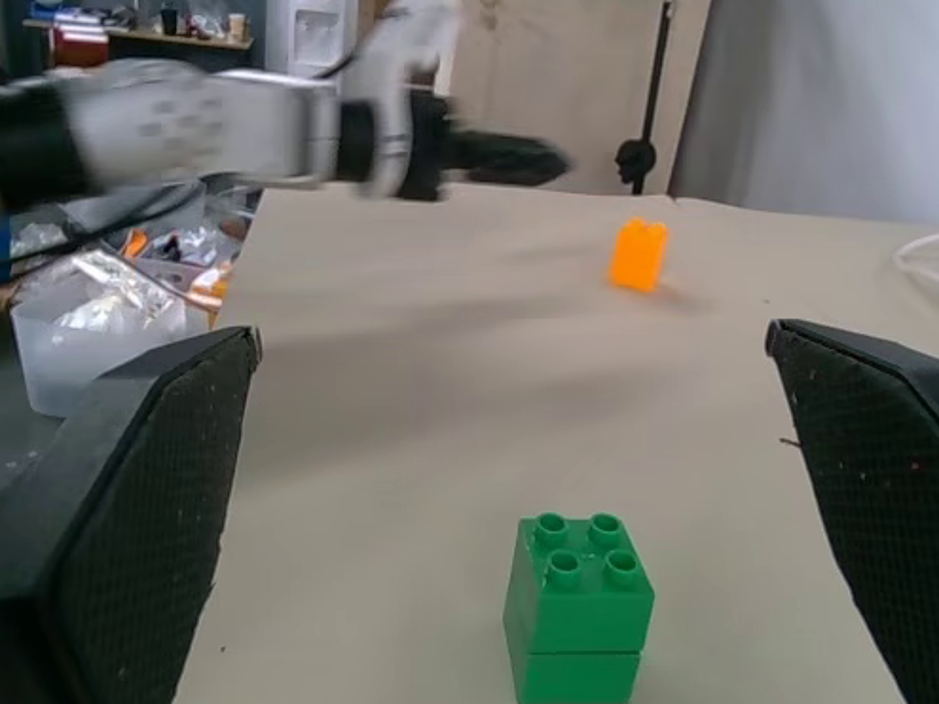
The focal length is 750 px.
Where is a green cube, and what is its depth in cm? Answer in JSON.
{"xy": [579, 610], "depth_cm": 20.2}
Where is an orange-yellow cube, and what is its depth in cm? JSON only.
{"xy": [638, 253], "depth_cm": 53.7}
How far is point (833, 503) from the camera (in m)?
0.087
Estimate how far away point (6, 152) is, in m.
0.313
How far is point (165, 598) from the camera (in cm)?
7.0
